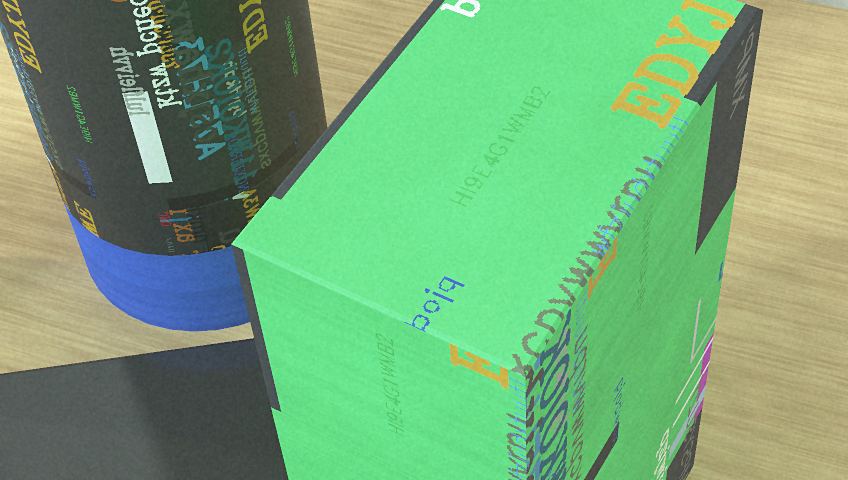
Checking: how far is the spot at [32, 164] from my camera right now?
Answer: About 22.0 in
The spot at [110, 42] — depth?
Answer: About 16.0 in
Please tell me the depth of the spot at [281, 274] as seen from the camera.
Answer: About 11.4 in
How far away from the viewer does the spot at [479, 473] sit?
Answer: About 12.0 in
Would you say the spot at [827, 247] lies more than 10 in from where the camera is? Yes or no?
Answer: Yes
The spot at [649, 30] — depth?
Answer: About 12.6 in
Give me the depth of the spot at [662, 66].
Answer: About 12.3 in
